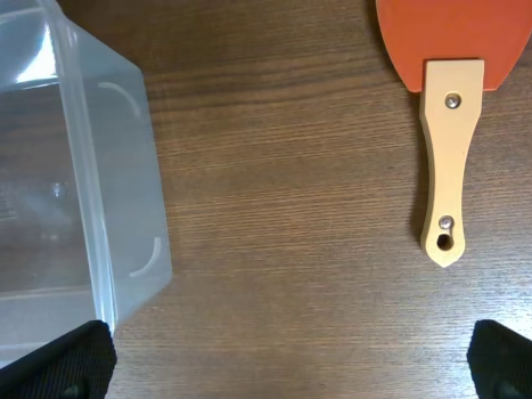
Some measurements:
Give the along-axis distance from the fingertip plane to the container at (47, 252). Something like 18.0 centimetres.
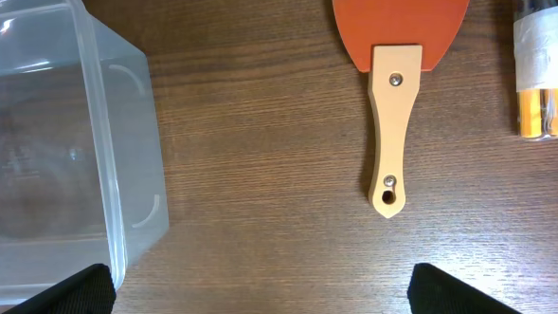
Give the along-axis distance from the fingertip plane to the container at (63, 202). Something like 18.1 centimetres.
